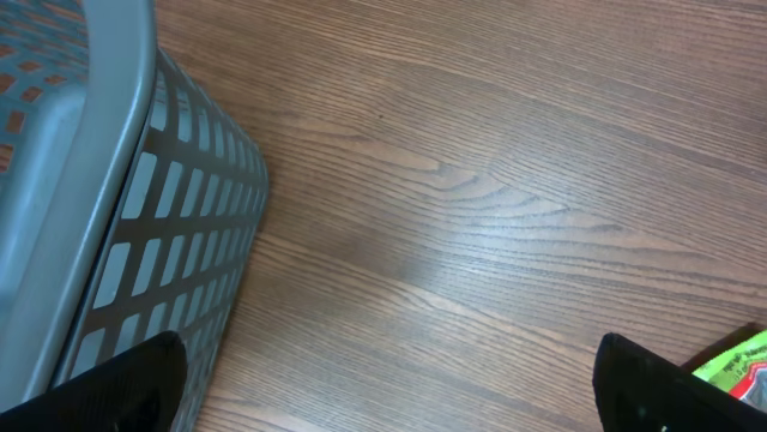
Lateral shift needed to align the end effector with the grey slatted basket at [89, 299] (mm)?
108 millimeters left
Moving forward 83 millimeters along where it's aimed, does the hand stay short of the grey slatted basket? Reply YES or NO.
NO
